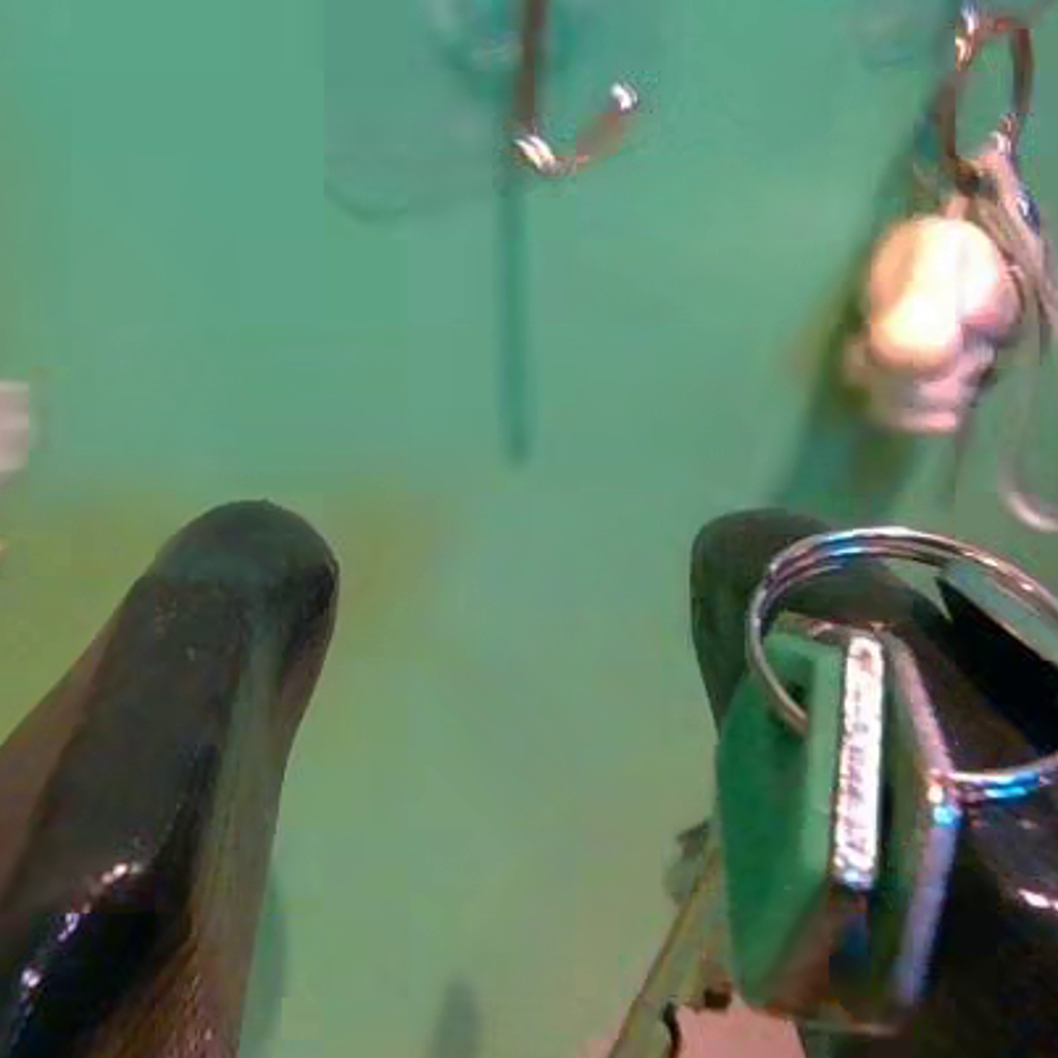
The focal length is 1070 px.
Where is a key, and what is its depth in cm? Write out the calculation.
Pixel: (796, 793)
Edges: (789, 1018), (804, 639)
Apparent size = √((804 − 789)² + (1018 − 639)²) = 379 px
Actual size ≈ 2.3 cm
Distance = focal length × actual size ÷ apparent size = 1070 × 2.3 ÷ 379 = 6.5 cm
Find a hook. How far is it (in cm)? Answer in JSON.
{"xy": [604, 132], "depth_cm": 14.0}
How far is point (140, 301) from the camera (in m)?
0.112
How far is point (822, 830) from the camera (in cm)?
6.2
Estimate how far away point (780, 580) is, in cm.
7.8
